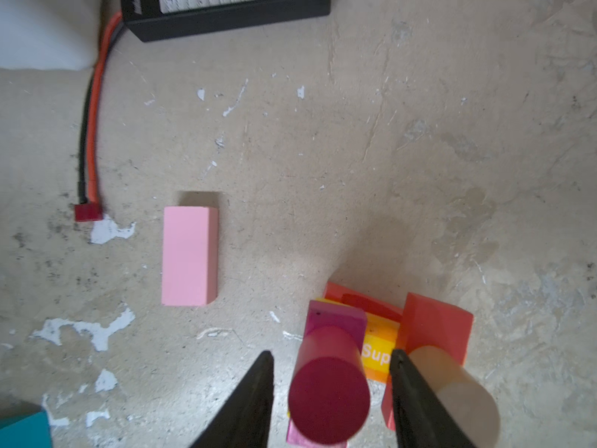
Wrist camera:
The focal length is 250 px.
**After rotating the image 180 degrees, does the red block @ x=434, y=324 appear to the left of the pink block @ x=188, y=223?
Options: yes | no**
yes

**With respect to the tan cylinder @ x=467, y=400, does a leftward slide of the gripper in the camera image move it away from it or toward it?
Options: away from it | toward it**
away from it

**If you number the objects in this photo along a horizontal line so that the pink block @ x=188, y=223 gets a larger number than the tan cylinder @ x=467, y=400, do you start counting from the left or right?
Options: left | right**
right

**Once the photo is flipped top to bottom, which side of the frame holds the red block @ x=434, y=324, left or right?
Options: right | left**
right

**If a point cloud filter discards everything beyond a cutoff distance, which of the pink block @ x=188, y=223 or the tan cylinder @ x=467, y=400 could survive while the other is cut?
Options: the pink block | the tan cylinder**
the tan cylinder

